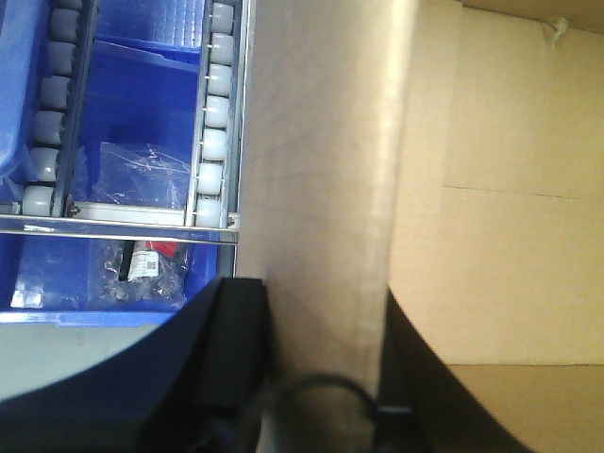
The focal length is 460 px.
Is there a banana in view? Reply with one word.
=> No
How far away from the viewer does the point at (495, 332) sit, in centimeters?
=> The point at (495, 332) sits about 34.7 cm away.
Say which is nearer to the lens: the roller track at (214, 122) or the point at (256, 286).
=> Going with the point at (256, 286).
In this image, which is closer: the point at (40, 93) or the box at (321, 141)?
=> Should be the box at (321, 141).
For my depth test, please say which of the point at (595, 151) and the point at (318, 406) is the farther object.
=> The point at (595, 151) is further.
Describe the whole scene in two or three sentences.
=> A large tan cardboard-like object fills the right side and middle of the view, with its nearest part blurred. On the left are metal tracks with white rollers, and blue bins holding items in clear plastic bags. Dark, out-of-focus gripper parts show at the bottom.
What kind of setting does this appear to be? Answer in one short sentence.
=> It looks like a storage rack with roller tracks, as in a warehouse or workshop.
